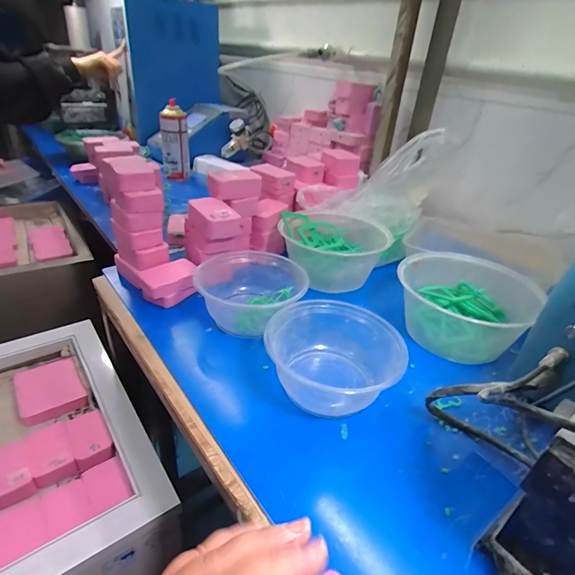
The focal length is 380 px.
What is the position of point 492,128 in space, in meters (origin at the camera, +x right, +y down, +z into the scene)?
(0.392, -0.304, 0.725)

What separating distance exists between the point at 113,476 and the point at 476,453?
1.414 feet

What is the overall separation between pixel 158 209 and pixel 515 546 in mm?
485

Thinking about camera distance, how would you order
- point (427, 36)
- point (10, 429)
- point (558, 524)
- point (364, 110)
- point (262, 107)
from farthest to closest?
1. point (262, 107)
2. point (364, 110)
3. point (427, 36)
4. point (10, 429)
5. point (558, 524)

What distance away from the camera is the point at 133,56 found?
101.2 cm

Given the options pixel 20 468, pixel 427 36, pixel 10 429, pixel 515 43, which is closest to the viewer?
pixel 20 468

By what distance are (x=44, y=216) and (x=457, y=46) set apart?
103.3 cm

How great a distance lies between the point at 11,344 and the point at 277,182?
50.4 cm

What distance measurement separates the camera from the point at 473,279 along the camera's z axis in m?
0.50

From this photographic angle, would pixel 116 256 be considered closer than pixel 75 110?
Yes

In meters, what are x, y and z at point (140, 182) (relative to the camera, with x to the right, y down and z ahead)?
(-0.181, -0.129, 0.466)

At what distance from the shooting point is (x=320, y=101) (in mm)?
1095

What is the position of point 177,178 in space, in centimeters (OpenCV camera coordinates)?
(-27.9, -27.6, 96.2)

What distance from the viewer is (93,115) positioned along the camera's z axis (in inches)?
47.39

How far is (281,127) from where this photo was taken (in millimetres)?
1071

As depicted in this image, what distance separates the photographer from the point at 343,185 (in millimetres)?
671

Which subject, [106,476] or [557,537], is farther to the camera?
[106,476]

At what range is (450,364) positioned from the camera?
0.45 m

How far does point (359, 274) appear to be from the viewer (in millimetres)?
548

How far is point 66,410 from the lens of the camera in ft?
1.84

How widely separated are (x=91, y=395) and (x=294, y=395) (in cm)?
37.1

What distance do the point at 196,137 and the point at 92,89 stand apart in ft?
1.19

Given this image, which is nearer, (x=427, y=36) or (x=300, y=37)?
(x=427, y=36)
